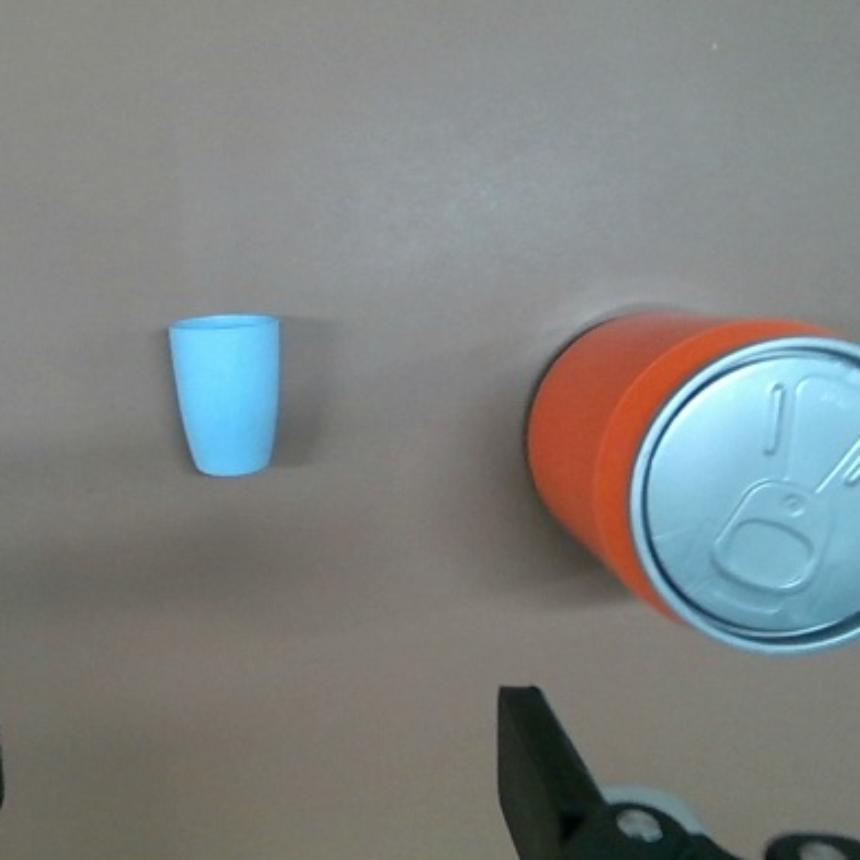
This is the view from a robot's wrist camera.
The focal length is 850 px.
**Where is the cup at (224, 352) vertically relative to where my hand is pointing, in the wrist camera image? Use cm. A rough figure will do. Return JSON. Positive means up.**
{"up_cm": 4}

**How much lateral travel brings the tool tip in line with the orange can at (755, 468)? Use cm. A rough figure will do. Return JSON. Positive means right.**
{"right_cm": 24}

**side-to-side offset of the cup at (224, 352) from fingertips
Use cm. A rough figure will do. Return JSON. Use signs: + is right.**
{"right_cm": -4}

